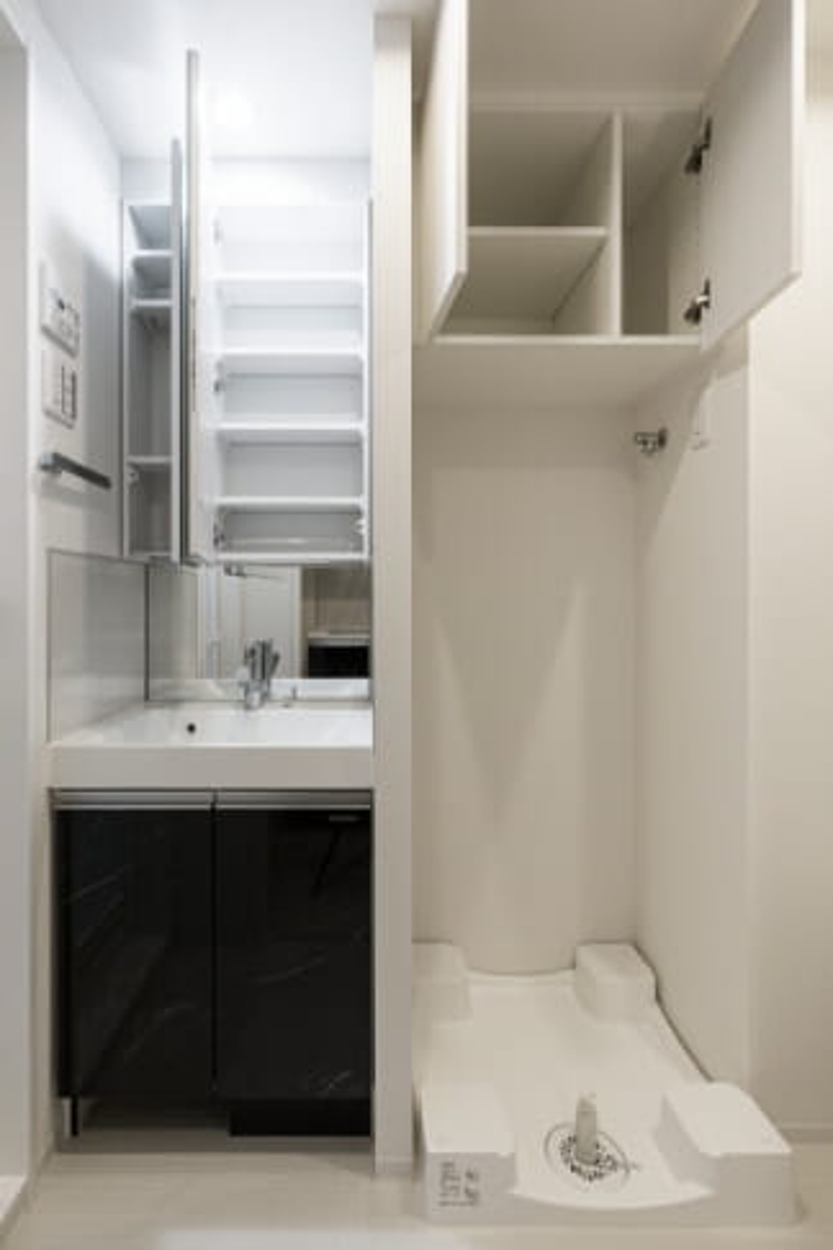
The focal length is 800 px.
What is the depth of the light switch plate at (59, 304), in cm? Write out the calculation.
Edge pixels: (43, 260), (76, 356)
True size ≈ 22.3 cm
Size in pixels = √((76 − 43)² + (356 − 260)²) = 102 px
Distance from the camera = focal length × true size / size in pixels = 800 × 22.3 / 102 = 174.9 cm
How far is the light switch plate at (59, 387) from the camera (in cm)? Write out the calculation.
Edge pixels: (59, 351), (59, 424)
True size ≈ 16.1 cm
Size in pixels = 424 − 351 = 73 px
Distance from the camera = focal length × true size / size in pixels = 800 × 16.1 / 73 = 176.4 cm
